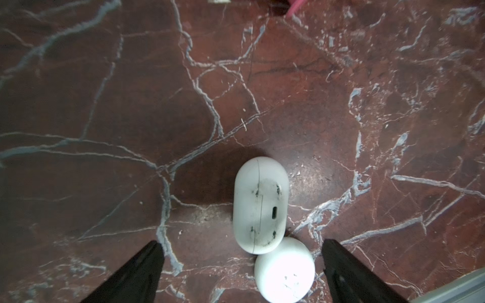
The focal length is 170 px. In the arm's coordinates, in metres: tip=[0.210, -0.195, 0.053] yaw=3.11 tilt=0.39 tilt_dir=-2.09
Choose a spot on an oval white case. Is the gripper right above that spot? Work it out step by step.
Oval white case: pixel (259, 204)
Going straight down, the gripper lands at: (236, 223)
Offset right in the picture ~ 0.015 m
Offset up in the picture ~ 0.014 m
Picture right, in the arm's axes = (cos(yaw), sin(yaw)) = (cos(3.11), sin(3.11)) = (-1.000, 0.032)
Picture up, in the arm's axes = (-sin(yaw), cos(yaw)) = (-0.032, -1.000)
Move = offset right * picture right + offset up * picture up = 0.015 * (-1.000, 0.032) + 0.014 * (-0.032, -1.000) = (-0.015, -0.014) m
Target = tip + move = (0.210, -0.195) + (-0.015, -0.014) = (0.195, -0.209) m
Distance to move = sqrt((-0.015)**2 + (-0.014)**2) = 0.021 m
Lined up (within 0.02 m)? 0.021 >= 0.02, so no
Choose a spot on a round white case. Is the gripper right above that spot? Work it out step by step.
Round white case: pixel (285, 269)
Going straight down, the gripper lands at: (236, 223)
Offset right in the picture ~ 0.037 m
Offset up in the picture ~ -0.038 m
Picture right, in the arm's axes = (cos(yaw), sin(yaw)) = (cos(3.11), sin(3.11)) = (-1.000, 0.032)
Picture up, in the arm's axes = (-sin(yaw), cos(yaw)) = (-0.032, -1.000)
Move = offset right * picture right + offset up * picture up = 0.037 * (-1.000, 0.032) + (-0.038) * (-0.032, -1.000) = (-0.036, 0.039) m
Target = tip + move = (0.210, -0.195) + (-0.036, 0.039) = (0.174, -0.156) m
Distance to move = sqrt((-0.036)**2 + 0.039**2) = 0.053 m
Lined up (within 0.02 m)? 0.053 >= 0.02, so no
